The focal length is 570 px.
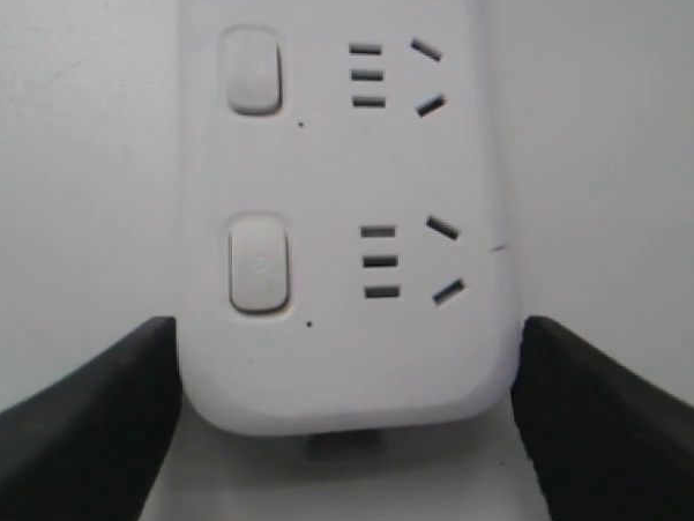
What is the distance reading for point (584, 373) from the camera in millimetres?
93

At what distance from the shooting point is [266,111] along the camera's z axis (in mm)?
121

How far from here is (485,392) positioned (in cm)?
11.5

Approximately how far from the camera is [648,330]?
0.157 meters

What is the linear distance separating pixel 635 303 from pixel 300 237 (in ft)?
0.327

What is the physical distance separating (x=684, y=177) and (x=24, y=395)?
184 mm

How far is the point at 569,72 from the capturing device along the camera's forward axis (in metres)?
0.169

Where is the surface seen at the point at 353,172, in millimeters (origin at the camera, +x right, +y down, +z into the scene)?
(1, -19, 120)

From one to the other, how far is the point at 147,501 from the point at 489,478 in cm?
8.9

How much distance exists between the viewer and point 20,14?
0.147 metres

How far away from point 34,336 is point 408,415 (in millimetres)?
87

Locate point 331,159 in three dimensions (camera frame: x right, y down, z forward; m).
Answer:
(-0.003, -0.021, 0.120)

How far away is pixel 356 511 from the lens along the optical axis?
0.136 meters

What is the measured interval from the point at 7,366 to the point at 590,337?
0.143m

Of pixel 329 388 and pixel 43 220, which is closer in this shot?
pixel 329 388

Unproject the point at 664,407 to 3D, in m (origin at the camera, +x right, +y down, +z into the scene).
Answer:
(0.046, 0.021, 0.084)

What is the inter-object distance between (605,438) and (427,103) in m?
0.080

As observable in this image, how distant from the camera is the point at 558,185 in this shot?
0.161 m

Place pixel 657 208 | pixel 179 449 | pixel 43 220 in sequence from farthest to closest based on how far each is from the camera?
1. pixel 657 208
2. pixel 43 220
3. pixel 179 449

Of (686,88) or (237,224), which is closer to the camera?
(237,224)

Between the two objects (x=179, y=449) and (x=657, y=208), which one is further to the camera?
(x=657, y=208)

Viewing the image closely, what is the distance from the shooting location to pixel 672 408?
0.084m

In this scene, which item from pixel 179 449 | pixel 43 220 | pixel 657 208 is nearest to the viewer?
pixel 179 449
